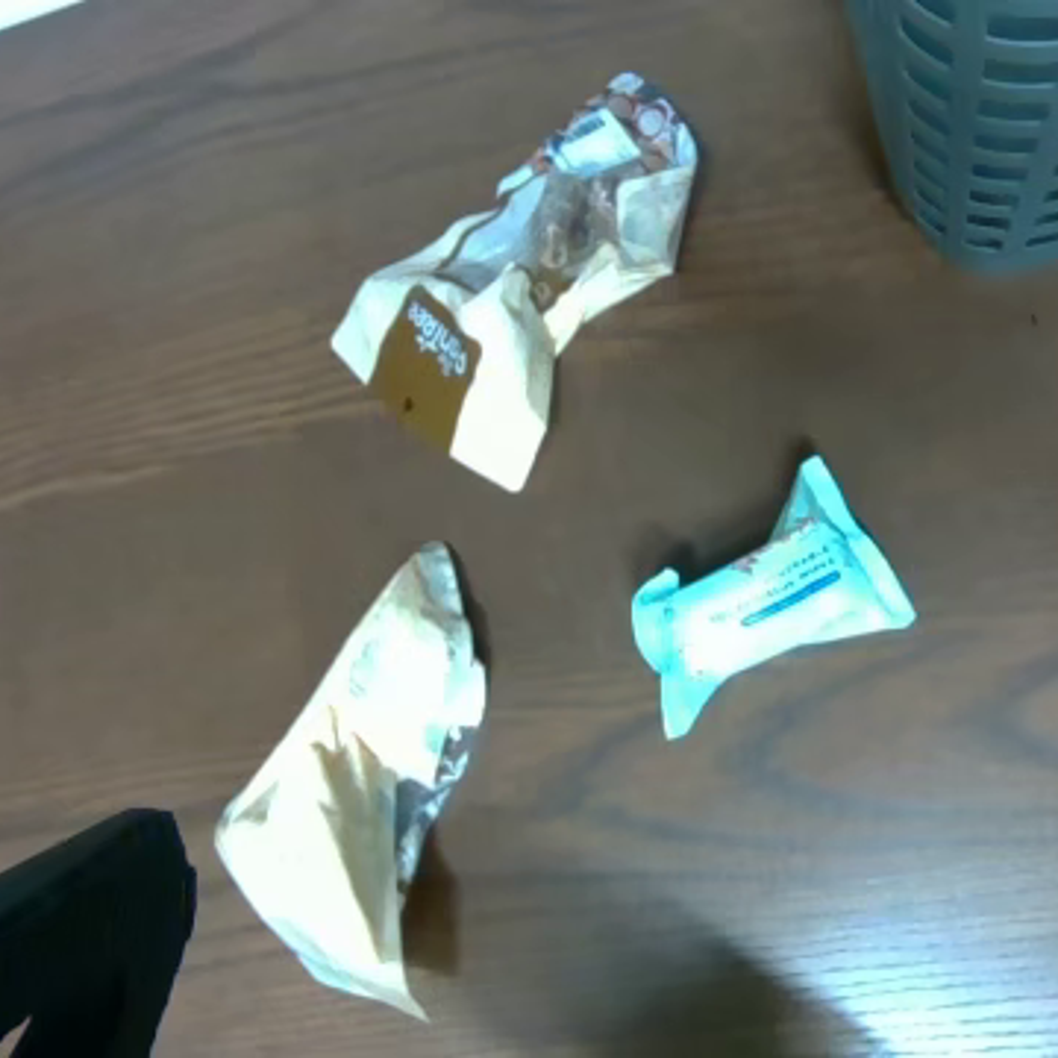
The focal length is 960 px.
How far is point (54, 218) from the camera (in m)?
0.605
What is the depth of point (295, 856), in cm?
42.3
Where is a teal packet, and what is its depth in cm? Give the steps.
Position in the image: (812, 589)
Endpoints: (640, 648), (865, 538)
Apparent size = sqrt((865 - 640)**2 + (648 - 538)**2) = 250 px
Physical size ~ 11.4 cm
Distance = focal length * physical size / apparent size = 960 * 11.4 / 250 = 43.8 cm
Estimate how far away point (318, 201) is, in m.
0.564
